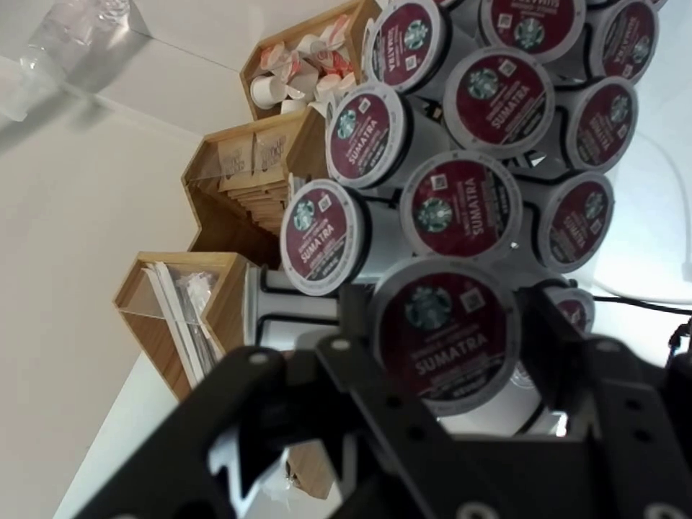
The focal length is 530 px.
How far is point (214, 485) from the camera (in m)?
0.084
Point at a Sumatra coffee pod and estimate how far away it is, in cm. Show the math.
Location: (444, 314)
Edge pixels: (385, 275), (506, 383)
Size in pixels = sqrt((506 - 385)**2 + (383 - 275)**2) = 162 px
Physical size ~ 4.7 cm
Depth = focal length * physical size / size in pixels = 530 * 4.7 / 162 = 15.4 cm
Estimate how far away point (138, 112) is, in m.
0.635
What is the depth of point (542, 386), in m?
0.143
